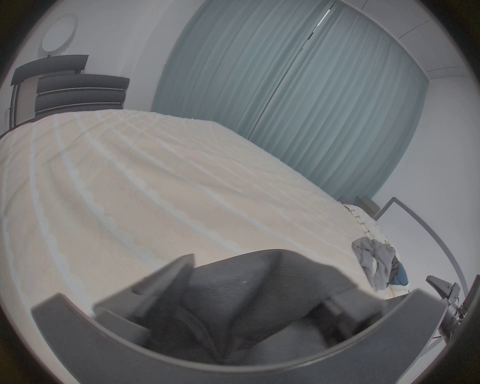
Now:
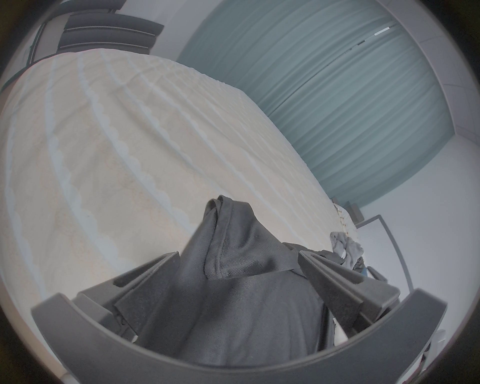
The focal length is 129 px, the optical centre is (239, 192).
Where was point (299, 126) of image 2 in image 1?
[282, 138]
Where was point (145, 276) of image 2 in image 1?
on the gripper
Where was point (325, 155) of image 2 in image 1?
[317, 158]
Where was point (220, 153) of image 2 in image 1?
[163, 202]
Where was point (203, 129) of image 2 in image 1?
[142, 176]
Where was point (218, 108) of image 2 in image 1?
[175, 145]
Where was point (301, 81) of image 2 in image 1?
[269, 94]
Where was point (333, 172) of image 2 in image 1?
[331, 173]
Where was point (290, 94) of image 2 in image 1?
[263, 110]
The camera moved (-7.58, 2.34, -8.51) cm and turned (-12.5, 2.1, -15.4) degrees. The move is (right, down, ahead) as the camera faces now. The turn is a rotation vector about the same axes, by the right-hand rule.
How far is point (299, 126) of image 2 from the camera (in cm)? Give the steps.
In image 1: (282, 138)
Lens distortion: too large to triangulate
Depth ≈ 122.6 cm
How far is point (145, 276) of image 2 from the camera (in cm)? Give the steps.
In image 1: it moves with the camera, so can't triangulate
Depth ≈ 5.2 cm
